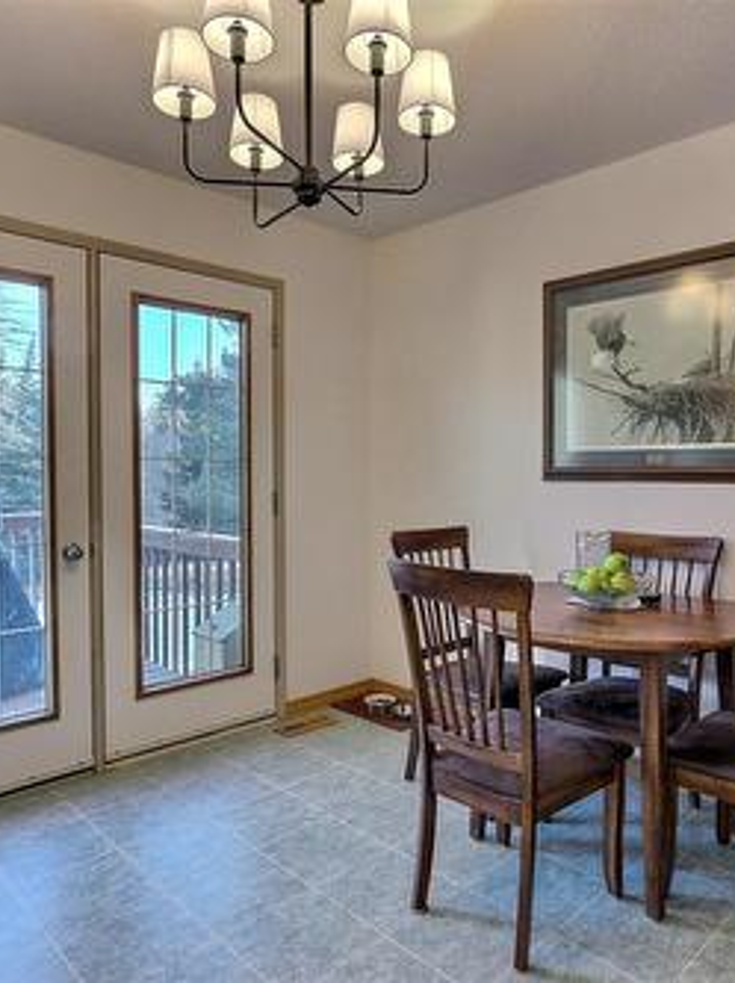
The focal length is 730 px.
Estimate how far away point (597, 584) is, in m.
2.281
